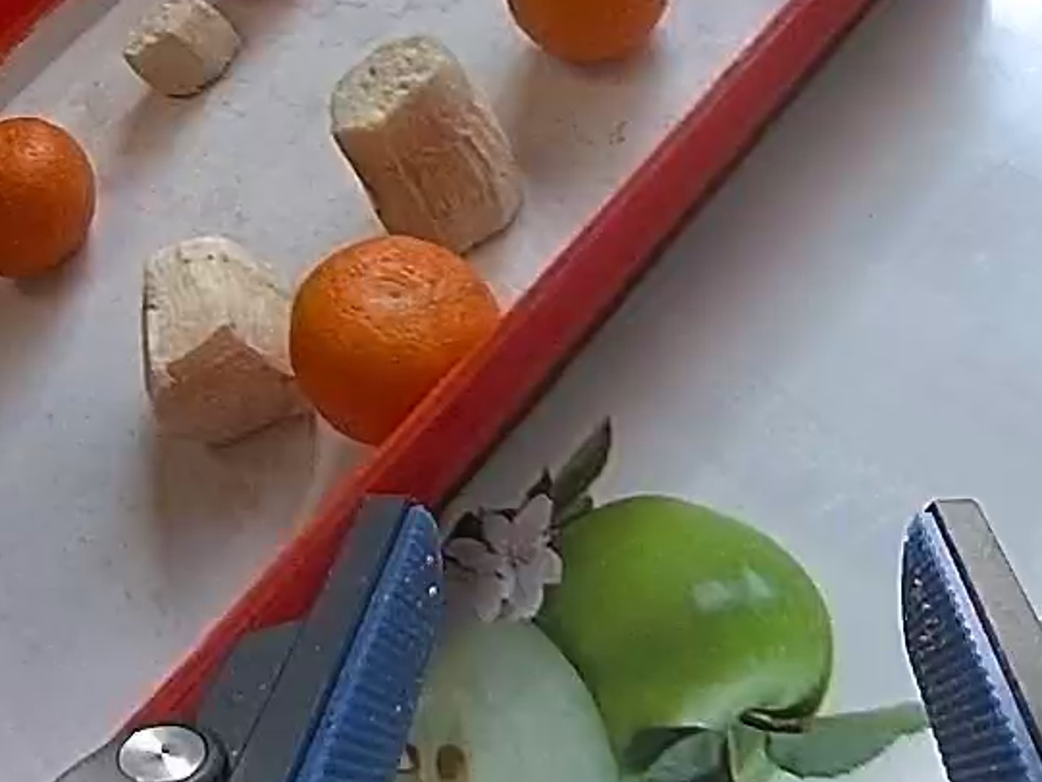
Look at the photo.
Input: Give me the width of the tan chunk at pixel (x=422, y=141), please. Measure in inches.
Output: 1.0 in
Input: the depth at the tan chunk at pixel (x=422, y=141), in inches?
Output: 8.1 in
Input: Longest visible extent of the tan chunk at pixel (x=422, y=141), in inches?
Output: 1.6 in
